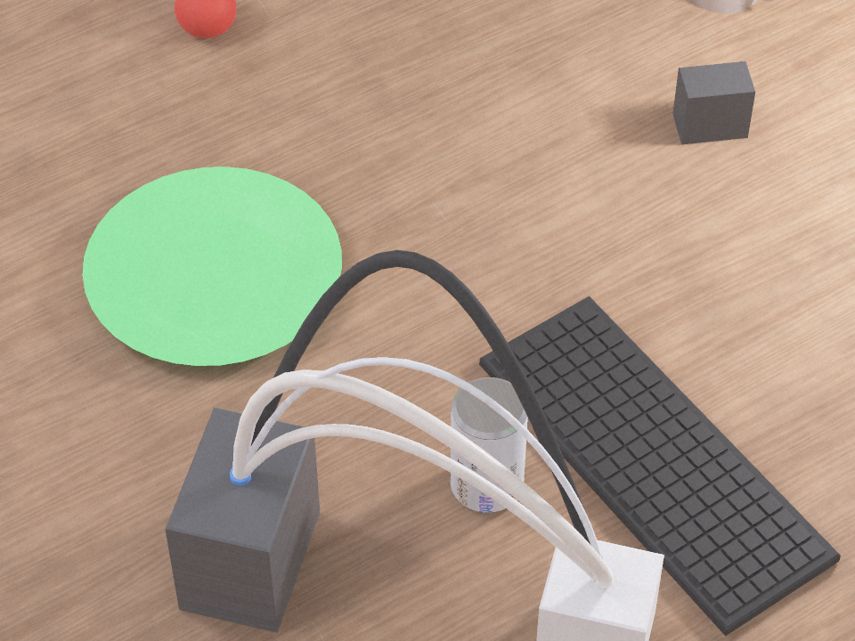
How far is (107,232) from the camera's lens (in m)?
2.149

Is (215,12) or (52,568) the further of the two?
(215,12)

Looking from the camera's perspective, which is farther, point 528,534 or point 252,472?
point 528,534

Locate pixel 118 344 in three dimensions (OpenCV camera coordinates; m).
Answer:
(-0.292, 0.023, 2.084)

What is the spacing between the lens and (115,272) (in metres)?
2.125

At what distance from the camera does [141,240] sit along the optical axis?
215.5 centimetres

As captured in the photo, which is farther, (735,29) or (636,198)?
(735,29)

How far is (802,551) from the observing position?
192.5cm

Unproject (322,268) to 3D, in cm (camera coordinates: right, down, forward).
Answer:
(-10.1, -5.0, 212.4)

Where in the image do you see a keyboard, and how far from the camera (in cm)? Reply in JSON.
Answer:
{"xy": [666, 467], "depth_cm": 197.6}

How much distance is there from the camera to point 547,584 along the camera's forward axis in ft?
5.930

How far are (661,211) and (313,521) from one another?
504 millimetres

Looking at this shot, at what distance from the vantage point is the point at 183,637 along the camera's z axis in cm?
188.8

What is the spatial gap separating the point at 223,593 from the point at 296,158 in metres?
0.545

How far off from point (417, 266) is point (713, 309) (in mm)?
541

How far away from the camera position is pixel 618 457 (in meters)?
1.983

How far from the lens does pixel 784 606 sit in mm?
1906

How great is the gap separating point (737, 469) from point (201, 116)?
68.4cm

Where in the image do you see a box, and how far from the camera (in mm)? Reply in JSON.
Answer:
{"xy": [713, 102], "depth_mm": 2200}
